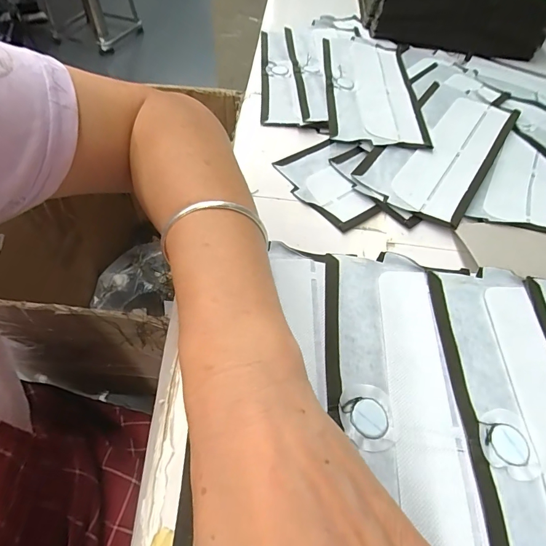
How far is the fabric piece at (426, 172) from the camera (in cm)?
41.2
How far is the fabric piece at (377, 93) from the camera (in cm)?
47.4
